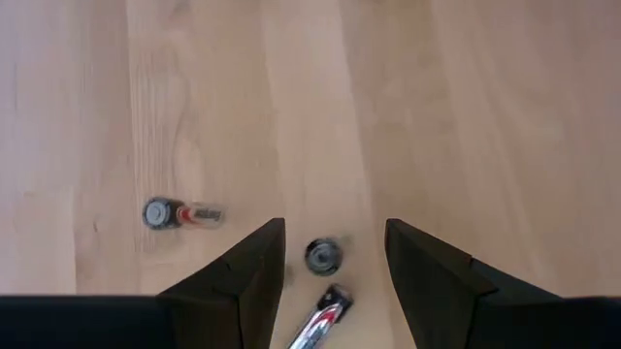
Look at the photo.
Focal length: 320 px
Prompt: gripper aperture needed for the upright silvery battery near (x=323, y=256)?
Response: 0.014 metres.

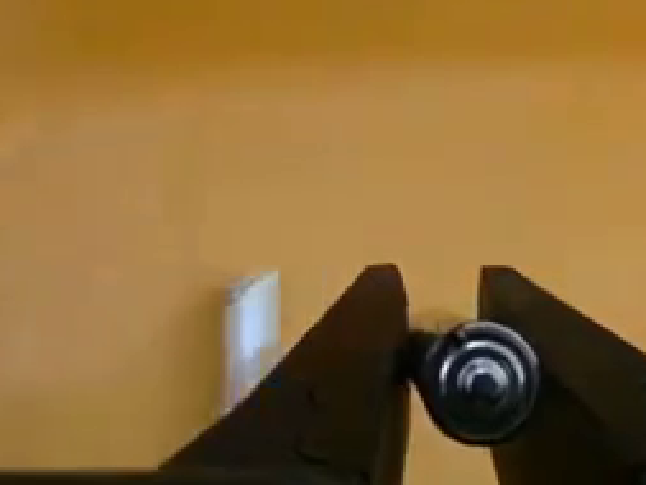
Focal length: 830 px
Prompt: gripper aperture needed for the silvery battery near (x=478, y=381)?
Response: 0.012 metres.

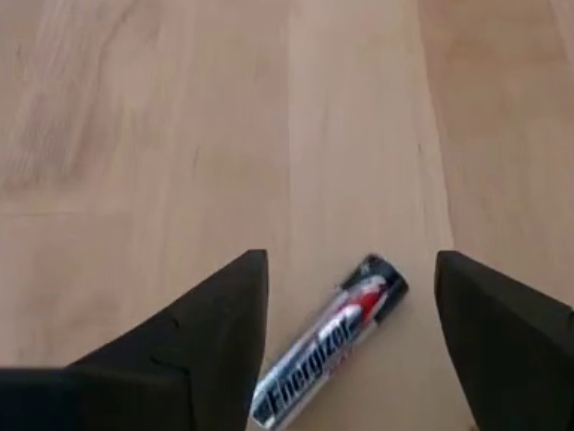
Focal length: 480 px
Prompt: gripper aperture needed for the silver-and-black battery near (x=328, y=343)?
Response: 0.012 metres.

